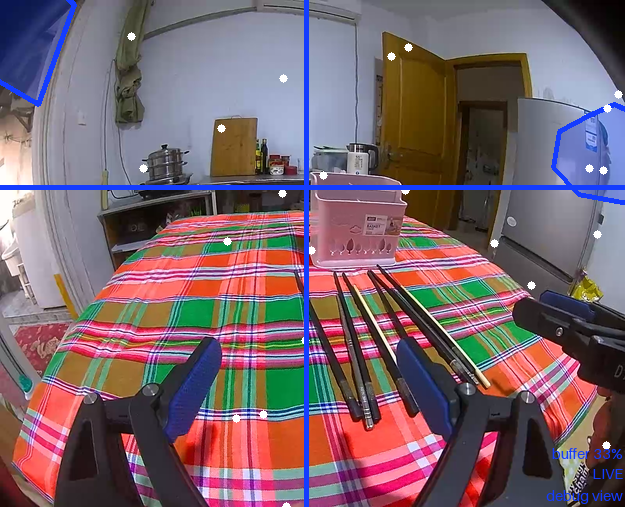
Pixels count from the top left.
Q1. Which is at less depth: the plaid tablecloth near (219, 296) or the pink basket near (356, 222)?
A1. The plaid tablecloth is nearer the lens.

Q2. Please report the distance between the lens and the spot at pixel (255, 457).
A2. I'd say 129 millimetres.

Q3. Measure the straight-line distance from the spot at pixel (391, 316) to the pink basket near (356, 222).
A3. Looks like 156 millimetres.

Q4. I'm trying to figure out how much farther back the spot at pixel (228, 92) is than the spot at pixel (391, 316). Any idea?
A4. 1043 millimetres, approximately.

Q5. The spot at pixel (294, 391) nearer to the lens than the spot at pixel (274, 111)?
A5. yes

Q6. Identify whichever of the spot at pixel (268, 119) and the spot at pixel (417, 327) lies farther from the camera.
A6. The more distant is the spot at pixel (268, 119).

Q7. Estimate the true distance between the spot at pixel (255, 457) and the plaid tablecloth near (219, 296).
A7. Approximately 211 millimetres.

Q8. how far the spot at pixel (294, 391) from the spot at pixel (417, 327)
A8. roughly 164 millimetres

